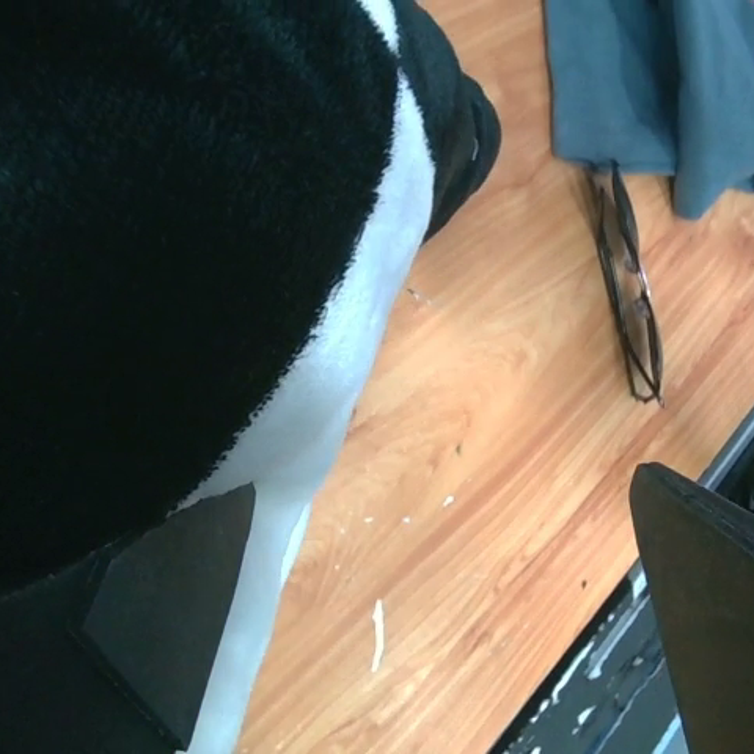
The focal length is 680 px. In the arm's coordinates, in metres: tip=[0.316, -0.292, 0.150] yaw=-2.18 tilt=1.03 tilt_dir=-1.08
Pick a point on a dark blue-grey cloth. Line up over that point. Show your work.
Dark blue-grey cloth: at (677, 71)
Where the gripper would land: (217, 427)
Error right in the image ≈ 0.254 m
Error up in the image ≈ 0.204 m
Image right, in the arm's axes = (cos(yaw), sin(yaw)) = (cos(-2.18), sin(-2.18)) = (-0.572, -0.820)
Image up, in the arm's axes = (-sin(yaw), cos(yaw)) = (0.820, -0.572)
Move = error right × image right + error up × image up = 0.254 × (-0.572, -0.820) + 0.204 × (0.820, -0.572) = (0.022, -0.325) m
Target = tip + move = (0.316, -0.292) + (0.022, -0.325) = (0.338, -0.617) m
Length of the move = √(0.022² + (-0.325)²) = 0.326 m
Lined up before the move (within 0.02 m)? 0.326 ≥ 0.02, so no
